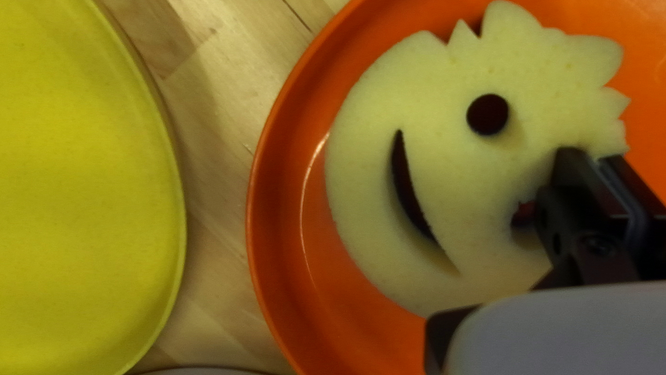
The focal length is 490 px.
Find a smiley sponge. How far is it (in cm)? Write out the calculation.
Position in the image: (461, 112)
Opposite edges: (378, 288), (548, 28)
Size in pixels = sqrt((548 - 378)^2 + (288 - 28)^2) = 311 px
Actual size ≈ 10.3 cm
Distance from the camera = focal length * actual size / size in pixels = 490 * 10.3 / 311 = 16.2 cm
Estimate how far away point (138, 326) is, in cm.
23.1
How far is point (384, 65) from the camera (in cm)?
15.8
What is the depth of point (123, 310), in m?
0.237
